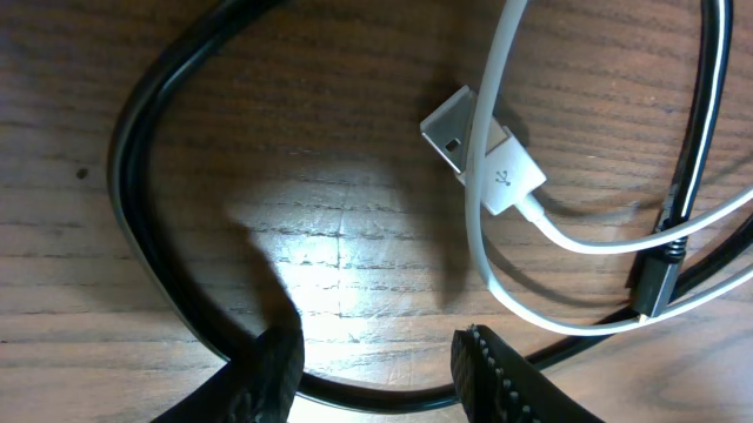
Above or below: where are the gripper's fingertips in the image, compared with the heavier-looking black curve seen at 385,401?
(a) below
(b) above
(b) above

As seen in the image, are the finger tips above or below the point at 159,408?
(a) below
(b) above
(b) above

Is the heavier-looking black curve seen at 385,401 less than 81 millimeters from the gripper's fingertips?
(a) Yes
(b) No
(a) Yes

